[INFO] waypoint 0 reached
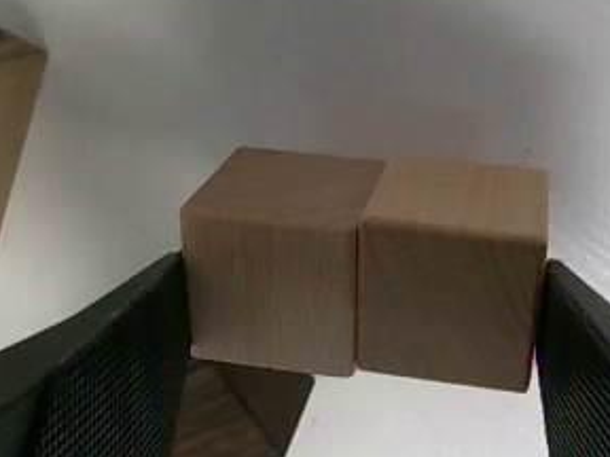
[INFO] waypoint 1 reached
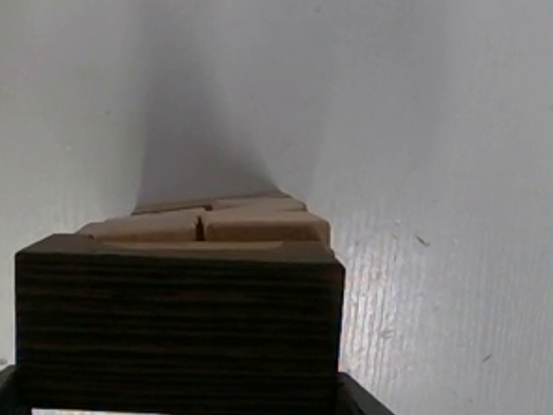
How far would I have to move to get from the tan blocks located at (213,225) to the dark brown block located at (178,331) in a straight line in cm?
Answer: ~4.4 centimetres
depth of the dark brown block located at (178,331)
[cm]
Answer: ~13.1 centimetres
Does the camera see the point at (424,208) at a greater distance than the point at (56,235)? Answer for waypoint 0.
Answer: No
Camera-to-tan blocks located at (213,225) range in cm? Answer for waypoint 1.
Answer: ~17.1 centimetres
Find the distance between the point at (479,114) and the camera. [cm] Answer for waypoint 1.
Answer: ~30.5 centimetres
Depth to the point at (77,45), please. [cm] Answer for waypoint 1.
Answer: ~28.4 centimetres
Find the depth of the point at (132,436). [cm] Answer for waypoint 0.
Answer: ~11.9 centimetres
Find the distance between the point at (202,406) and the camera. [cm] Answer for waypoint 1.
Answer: ~13.3 centimetres
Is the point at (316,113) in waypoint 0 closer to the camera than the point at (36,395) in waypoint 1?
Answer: No
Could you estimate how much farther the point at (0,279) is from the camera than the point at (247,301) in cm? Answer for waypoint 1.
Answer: ~15.5 centimetres
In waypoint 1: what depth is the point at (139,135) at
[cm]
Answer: ~28.9 centimetres
